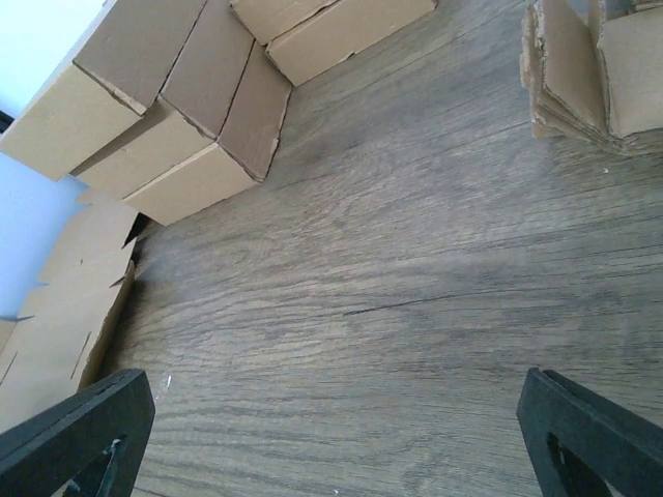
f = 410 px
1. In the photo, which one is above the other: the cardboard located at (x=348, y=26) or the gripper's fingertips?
In the photo, the cardboard located at (x=348, y=26) is above the gripper's fingertips.
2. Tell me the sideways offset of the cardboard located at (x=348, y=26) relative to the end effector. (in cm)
Roughly 1.2 centimetres to the right for the cardboard located at (x=348, y=26).
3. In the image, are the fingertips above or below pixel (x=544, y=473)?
The fingertips appear above pixel (x=544, y=473) in the image.
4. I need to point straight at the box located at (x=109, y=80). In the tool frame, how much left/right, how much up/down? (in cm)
To center the box located at (x=109, y=80) on the tool axis, the gripper moves 17.9 centimetres to the left and 5.8 centimetres up.
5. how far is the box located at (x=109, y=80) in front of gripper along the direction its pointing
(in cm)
I'd say 26.8 centimetres.
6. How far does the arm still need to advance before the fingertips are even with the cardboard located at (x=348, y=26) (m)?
The cardboard located at (x=348, y=26): 0.390 metres.
